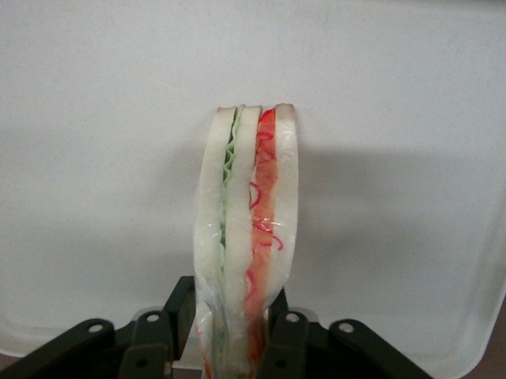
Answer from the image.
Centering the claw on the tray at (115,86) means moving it 2.8 in left and 4.4 in up.
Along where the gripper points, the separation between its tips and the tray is 1.5 in.
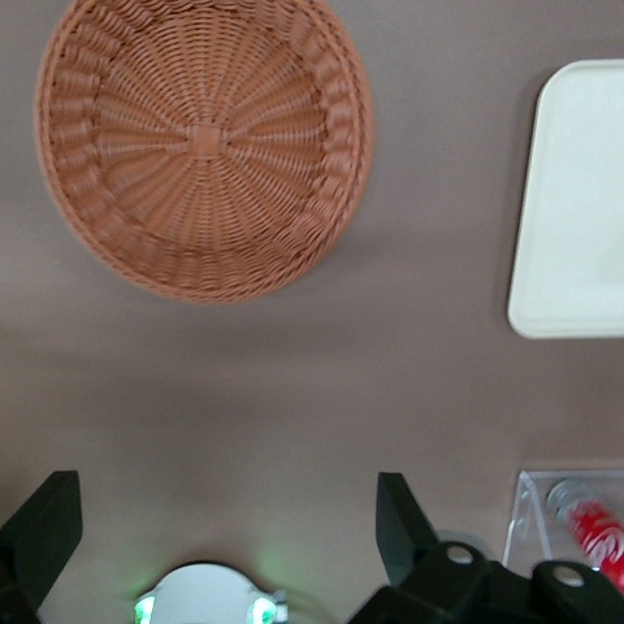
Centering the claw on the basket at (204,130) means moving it 1.9 in left and 6.9 in up.
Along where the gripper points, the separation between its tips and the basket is 13.6 in.
